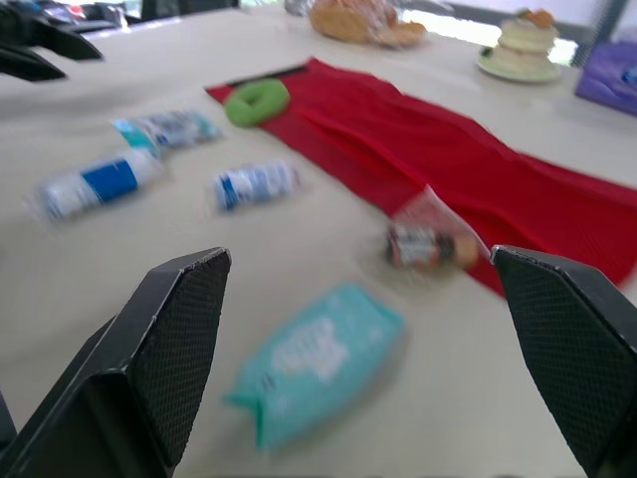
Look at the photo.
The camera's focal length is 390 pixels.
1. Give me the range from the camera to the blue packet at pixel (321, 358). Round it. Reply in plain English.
The blue packet at pixel (321, 358) has a depth from the camera of 19 centimetres.
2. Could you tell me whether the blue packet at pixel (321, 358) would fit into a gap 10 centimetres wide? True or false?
true
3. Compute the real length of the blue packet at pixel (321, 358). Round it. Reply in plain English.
A ruler laid along the blue packet at pixel (321, 358) would read about 9 centimetres.
